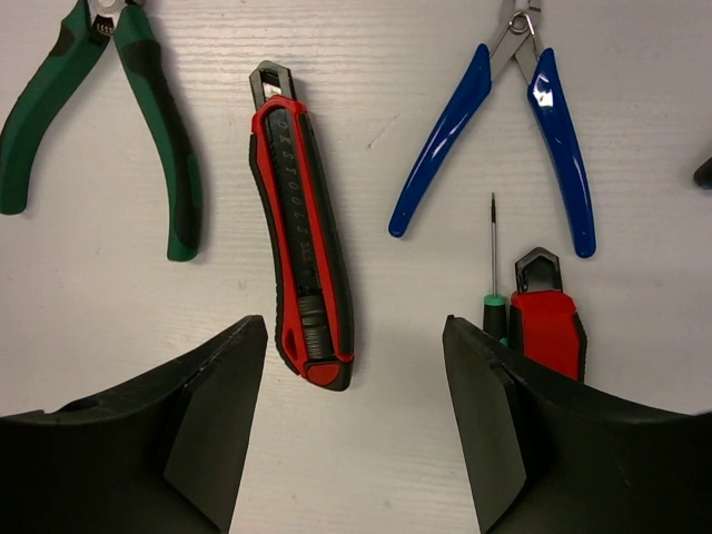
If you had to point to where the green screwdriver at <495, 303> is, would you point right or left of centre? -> right
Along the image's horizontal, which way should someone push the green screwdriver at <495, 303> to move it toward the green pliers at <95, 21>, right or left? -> left
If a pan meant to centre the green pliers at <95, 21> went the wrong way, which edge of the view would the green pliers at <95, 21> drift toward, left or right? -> left
